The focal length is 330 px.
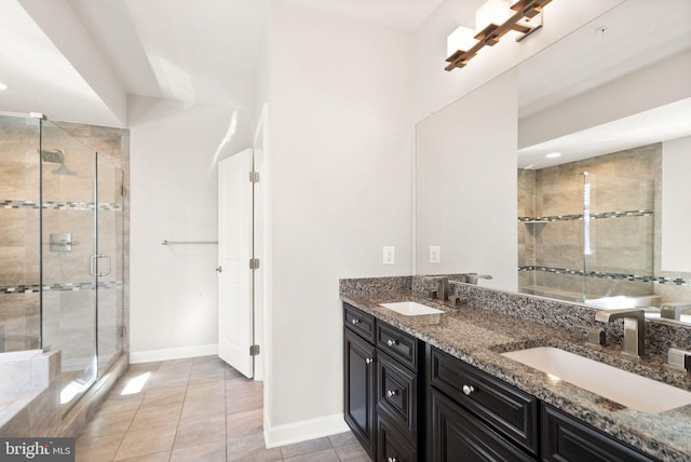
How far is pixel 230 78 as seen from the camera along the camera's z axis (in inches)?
123

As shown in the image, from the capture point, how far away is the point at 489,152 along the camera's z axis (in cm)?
182

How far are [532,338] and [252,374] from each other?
99.0 inches

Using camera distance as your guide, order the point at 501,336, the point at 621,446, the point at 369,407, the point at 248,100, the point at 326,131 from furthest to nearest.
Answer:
1. the point at 248,100
2. the point at 326,131
3. the point at 369,407
4. the point at 501,336
5. the point at 621,446

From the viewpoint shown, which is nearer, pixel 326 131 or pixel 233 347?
pixel 326 131

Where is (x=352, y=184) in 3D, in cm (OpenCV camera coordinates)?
(5, -32, 222)

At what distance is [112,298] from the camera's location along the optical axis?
10.6 feet

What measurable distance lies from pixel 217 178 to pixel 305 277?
217 cm

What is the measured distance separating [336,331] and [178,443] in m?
1.19

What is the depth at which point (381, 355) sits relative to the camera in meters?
1.68

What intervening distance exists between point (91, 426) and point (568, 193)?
10.4 feet

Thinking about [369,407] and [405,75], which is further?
[405,75]

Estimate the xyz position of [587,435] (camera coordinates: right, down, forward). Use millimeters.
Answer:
(542, 457, 737)

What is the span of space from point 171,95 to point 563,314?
3868mm

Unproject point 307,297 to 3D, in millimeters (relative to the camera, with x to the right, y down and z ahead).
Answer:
(-244, 422, 2098)

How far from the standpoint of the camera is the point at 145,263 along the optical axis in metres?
3.46

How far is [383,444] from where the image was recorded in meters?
1.65

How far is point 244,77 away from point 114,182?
65.4 inches

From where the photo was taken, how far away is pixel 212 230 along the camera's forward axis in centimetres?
367

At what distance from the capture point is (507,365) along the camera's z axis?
968 mm

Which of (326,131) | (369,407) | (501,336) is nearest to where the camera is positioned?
(501,336)

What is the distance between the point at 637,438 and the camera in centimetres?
63

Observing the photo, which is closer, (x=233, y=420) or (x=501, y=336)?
(x=501, y=336)
